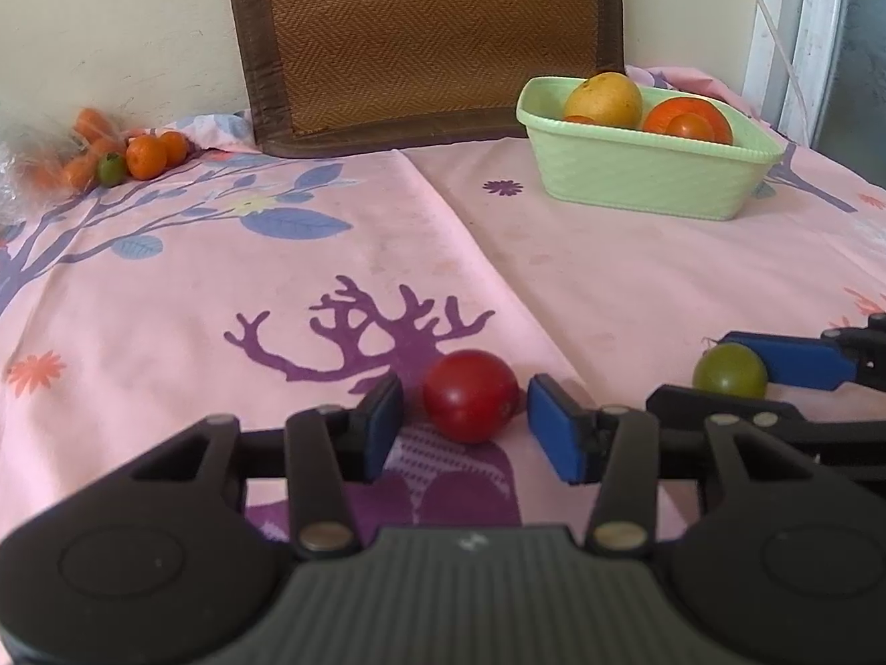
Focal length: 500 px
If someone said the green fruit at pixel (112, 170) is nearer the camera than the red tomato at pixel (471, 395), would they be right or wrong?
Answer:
Wrong.
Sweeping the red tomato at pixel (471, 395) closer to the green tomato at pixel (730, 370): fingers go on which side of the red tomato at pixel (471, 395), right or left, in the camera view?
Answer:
Left.
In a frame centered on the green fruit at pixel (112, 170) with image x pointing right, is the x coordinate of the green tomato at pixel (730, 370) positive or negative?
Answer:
Positive.
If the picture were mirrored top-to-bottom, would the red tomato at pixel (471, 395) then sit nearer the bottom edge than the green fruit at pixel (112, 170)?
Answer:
No.
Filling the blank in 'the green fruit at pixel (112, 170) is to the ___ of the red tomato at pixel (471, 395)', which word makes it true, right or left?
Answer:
Left.
